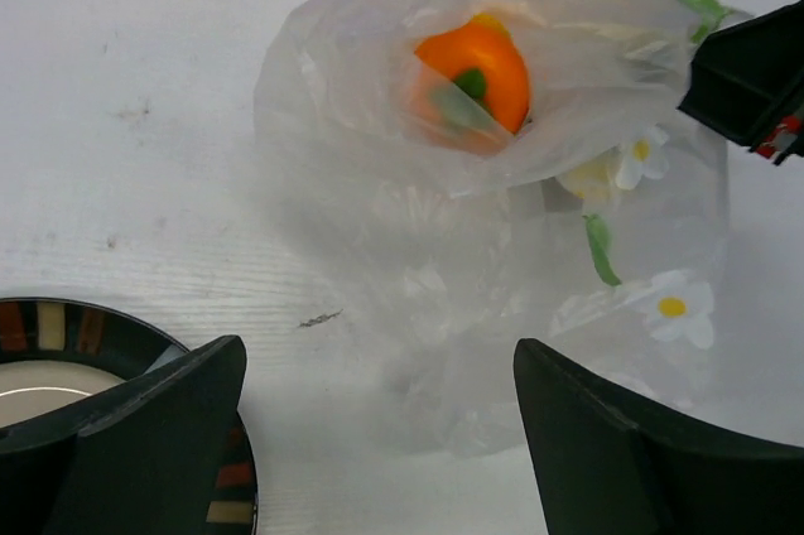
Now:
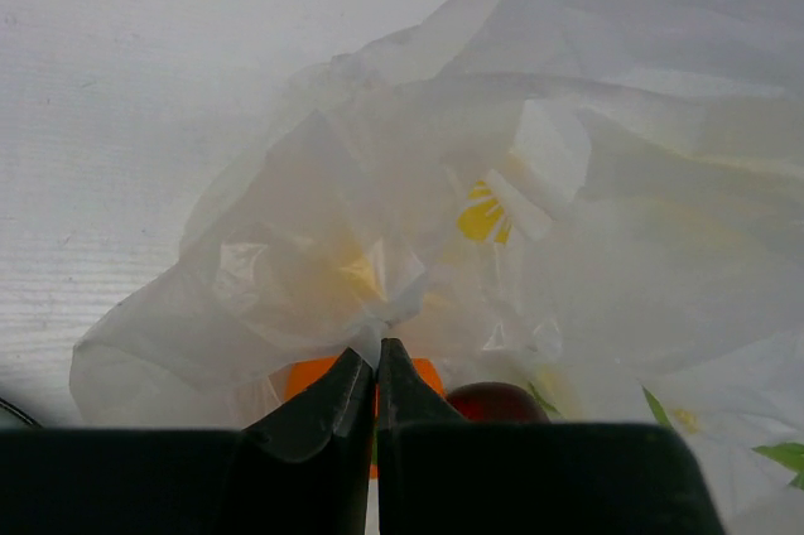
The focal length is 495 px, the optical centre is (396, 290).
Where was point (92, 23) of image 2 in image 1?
[249, 58]
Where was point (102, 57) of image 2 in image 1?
[255, 84]
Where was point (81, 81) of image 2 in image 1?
[239, 103]
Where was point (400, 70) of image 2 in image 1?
hidden
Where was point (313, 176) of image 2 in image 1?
[417, 180]
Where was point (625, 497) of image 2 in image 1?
on the gripper
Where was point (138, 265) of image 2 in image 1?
[276, 250]
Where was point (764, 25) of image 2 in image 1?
out of view
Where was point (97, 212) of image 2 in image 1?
[248, 207]
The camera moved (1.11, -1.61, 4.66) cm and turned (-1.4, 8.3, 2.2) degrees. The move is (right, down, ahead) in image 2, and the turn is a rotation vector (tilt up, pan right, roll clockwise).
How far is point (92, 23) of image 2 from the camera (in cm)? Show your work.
In image 1: (249, 58)
Lens distortion: small
Corrected for the turn = (249, 58) rotated by (1.4, -8.3, -2.2) degrees = (155, 37)
Shift in x = 155 - 92 = 63 px
Pixels from centre = 155 - 396 = -241 px
Depth = (focal length * move right - pixels from centre * move ahead) / shift = (495 * 1.11 - (-241) * 4.66) / 63 = (549.45 - (-1123.06)) / 63 = 1672.51 / 63 = 26.5 cm
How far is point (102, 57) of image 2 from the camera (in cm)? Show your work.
In image 1: (255, 84)
Lens distortion: small
Corrected for the turn = (255, 84) rotated by (1.4, -8.3, -2.2) degrees = (163, 65)
Shift in x = 163 - 102 = 61 px
Pixels from centre = 163 - 396 = -233 px
Depth = (focal length * move right - pixels from centre * move ahead) / shift = (495 * 1.11 - (-233) * 4.66) / 61 = (549.45 - (-1085.78)) / 61 = 1635.23 / 61 = 26.8 cm
